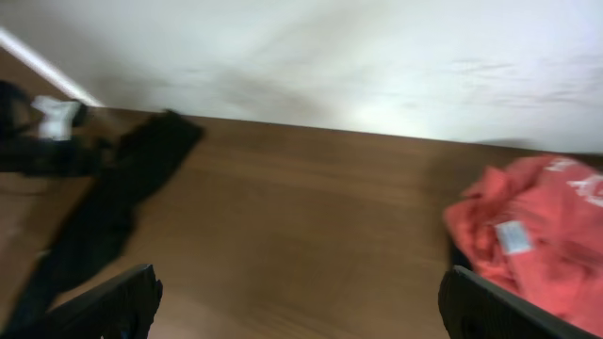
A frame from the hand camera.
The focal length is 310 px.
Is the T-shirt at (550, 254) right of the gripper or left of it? right
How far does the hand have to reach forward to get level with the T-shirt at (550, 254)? about 20.1 cm
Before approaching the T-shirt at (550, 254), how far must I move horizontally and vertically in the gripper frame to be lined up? right by 28.4 cm and down by 16.0 cm
